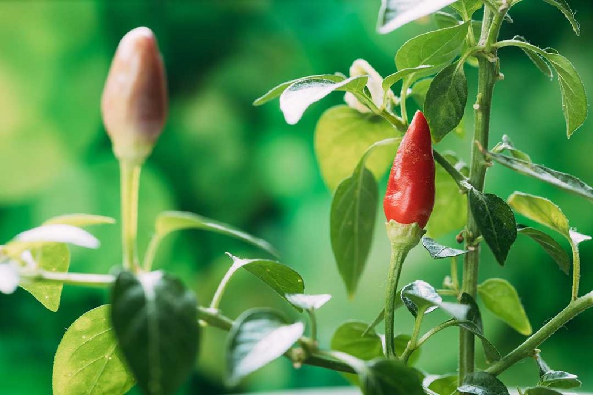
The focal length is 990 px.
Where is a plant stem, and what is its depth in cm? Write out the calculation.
Position in the image: (479, 176)
Opposite edges: (462, 380), (489, 10)
Size in the image = sqrt((489 - 462)^2 + (380 - 10)^2) = 371 px
True size ≈ 9.4 cm
Depth = focal length * true size / size in the image = 990 * 9.4 / 371 = 25.1 cm
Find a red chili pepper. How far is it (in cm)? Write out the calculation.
Position in the image: (413, 176)
Opposite edges: (405, 222), (420, 111)
Size in the image = sqrt((420 - 405)^2 + (222 - 111)^2) = 112 px
True size ≈ 2.6 cm
Depth = focal length * true size / size in the image = 990 * 2.6 / 112 = 23.0 cm
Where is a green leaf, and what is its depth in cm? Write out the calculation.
Position in the image: (353, 224)
Opposite edges: (348, 293), (362, 161)
Size in the image = sqrt((362 - 348)^2 + (293 - 161)^2) = 133 px
True size ≈ 3.7 cm
Depth = focal length * true size / size in the image = 990 * 3.7 / 133 = 27.5 cm
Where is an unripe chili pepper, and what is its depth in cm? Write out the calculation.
Position in the image: (135, 96)
Opposite edges: (130, 161), (140, 27)
Size in the image = sqrt((140 - 130)^2 + (161 - 27)^2) = 134 px
True size ≈ 2.7 cm
Depth = focal length * true size / size in the image = 990 * 2.7 / 134 = 19.9 cm
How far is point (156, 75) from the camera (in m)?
0.200
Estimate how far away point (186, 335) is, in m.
0.188
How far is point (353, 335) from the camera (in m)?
0.280
